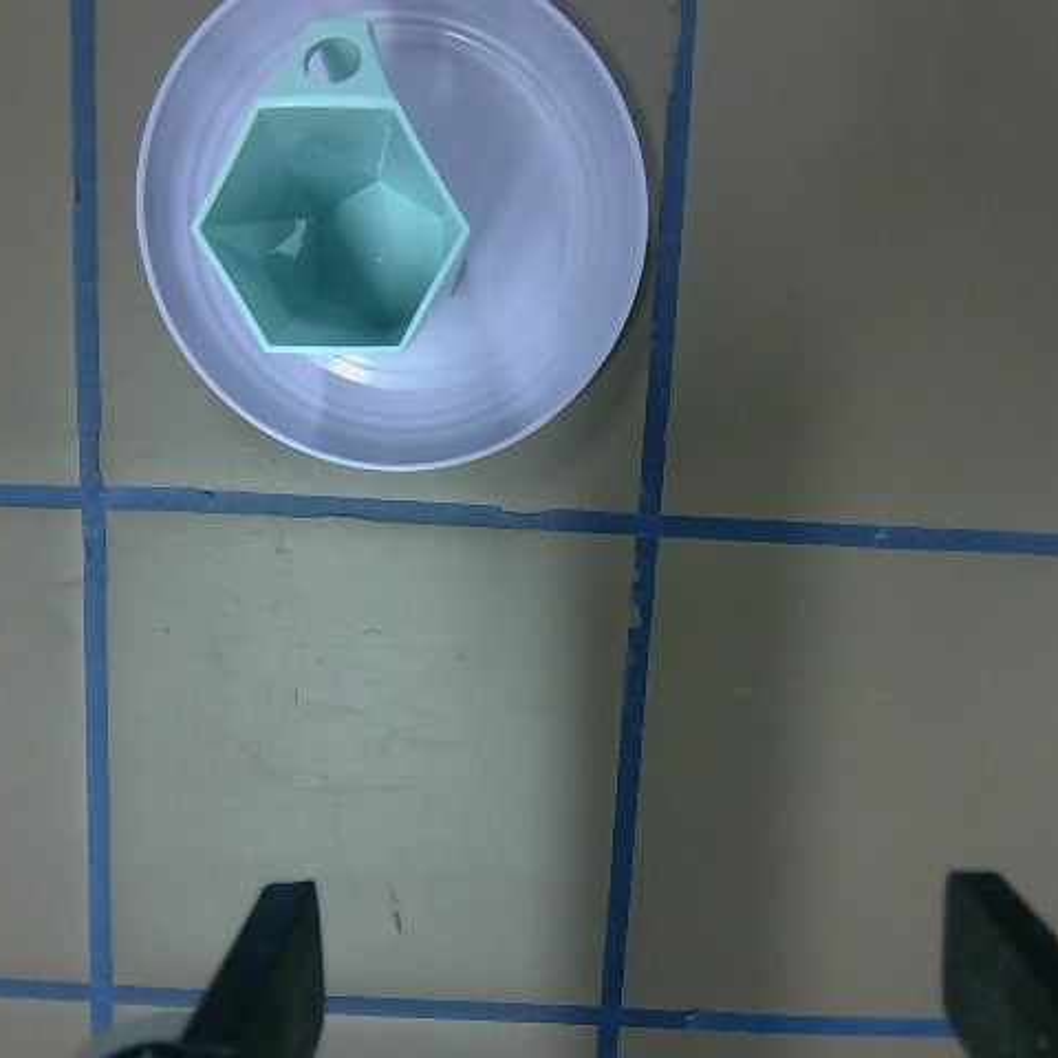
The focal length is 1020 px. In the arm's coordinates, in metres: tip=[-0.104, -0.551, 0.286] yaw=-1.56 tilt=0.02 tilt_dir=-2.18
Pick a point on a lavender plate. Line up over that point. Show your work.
Lavender plate: pixel (552, 307)
Spot straight below the gripper: (566, 578)
Gap right in the image: about -0.004 m
Gap up in the image: about 0.117 m
Image right, in the arm's axes = (cos(yaw), sin(yaw)) = (cos(-1.56), sin(-1.56)) = (0.011, -1.000)
Image up, in the arm's axes = (-sin(yaw), cos(yaw)) = (1.000, 0.011)
Move = gap right * image right + gap up * image up = -0.004 * (0.011, -1.000) + 0.117 * (1.000, 0.011) = (0.117, 0.005) m
Goal = tip + move = (-0.104, -0.551) + (0.117, 0.005) = (0.013, -0.546) m
Length of the move = sqrt(0.117^2 + 0.005^2) = 0.117 m
Lined up before moving (within 0.02 m)? 0.117 >= 0.02, so no
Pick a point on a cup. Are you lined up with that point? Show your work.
Cup: pixel (331, 232)
Spot straight below the gripper: (566, 578)
Gap right in the image: about -0.094 m
Gap up in the image: about 0.150 m
Image right, in the arm's axes = (cos(yaw), sin(yaw)) = (cos(-1.56), sin(-1.56)) = (0.011, -1.000)
Image up, in the arm's axes = (-sin(yaw), cos(yaw)) = (1.000, 0.011)
Move = gap right * image right + gap up * image up = -0.094 * (0.011, -1.000) + 0.150 * (1.000, 0.011) = (0.149, 0.096) m
Goal = tip + move = (-0.104, -0.551) + (0.149, 0.096) = (0.045, -0.455) m
Length of the move = sqrt(0.149^2 + 0.096^2) = 0.177 m
Lined up (within 0.02 m)? 0.177 >= 0.02, so no
